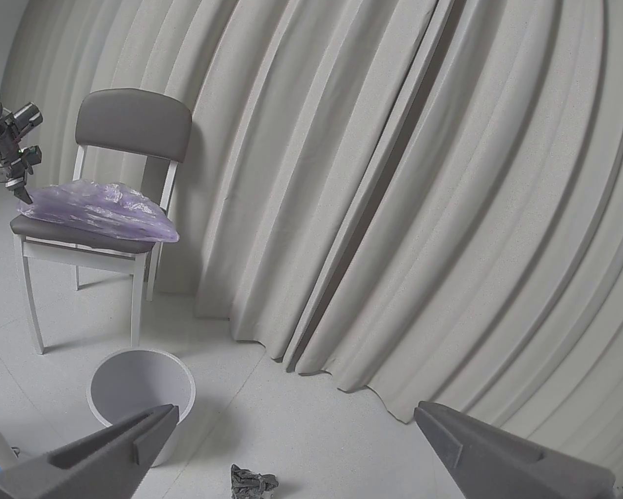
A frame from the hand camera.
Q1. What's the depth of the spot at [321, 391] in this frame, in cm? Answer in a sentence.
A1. From where the picture was taken, the spot at [321, 391] is about 89.9cm away.

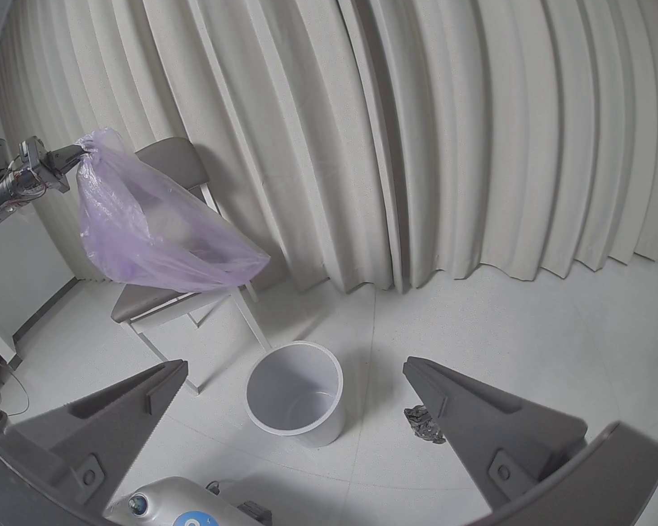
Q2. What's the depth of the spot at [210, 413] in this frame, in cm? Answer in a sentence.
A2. From where the picture was taken, the spot at [210, 413] is about 64.5cm away.

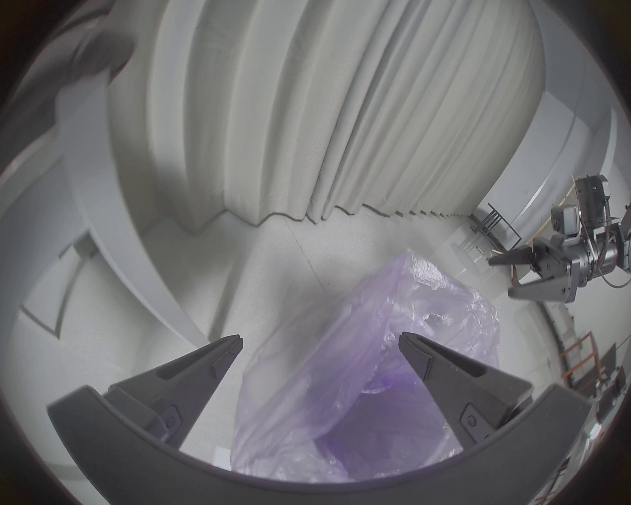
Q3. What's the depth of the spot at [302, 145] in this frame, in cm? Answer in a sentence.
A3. From where the picture was taken, the spot at [302, 145] is about 46.1cm away.

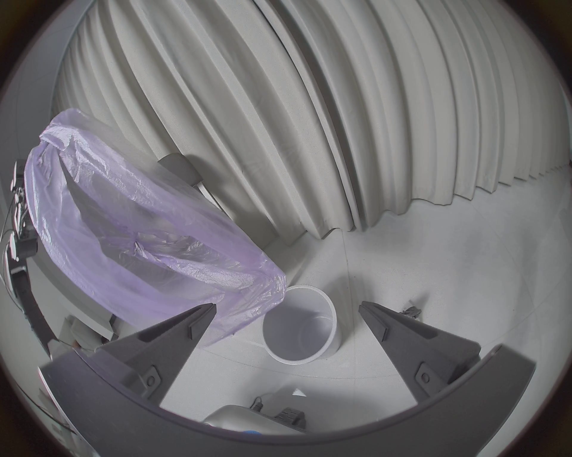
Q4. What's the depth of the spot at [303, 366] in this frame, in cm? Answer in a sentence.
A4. From where the picture was taken, the spot at [303, 366] is about 45.1cm away.

